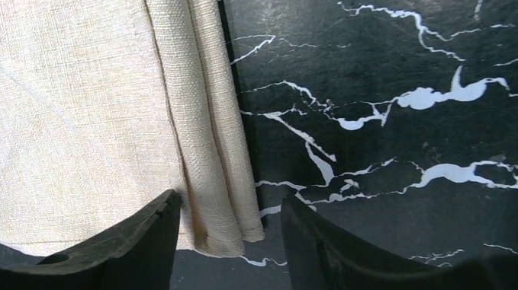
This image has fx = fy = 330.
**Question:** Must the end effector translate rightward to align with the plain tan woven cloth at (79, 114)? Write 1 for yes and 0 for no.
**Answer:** 0

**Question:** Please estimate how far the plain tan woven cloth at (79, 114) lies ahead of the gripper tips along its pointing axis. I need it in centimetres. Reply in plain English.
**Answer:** Approximately 3.8 cm.

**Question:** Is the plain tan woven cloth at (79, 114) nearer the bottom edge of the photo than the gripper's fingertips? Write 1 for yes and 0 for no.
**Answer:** 0.

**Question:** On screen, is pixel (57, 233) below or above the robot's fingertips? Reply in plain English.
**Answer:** In the photo, pixel (57, 233) is below the robot's fingertips.

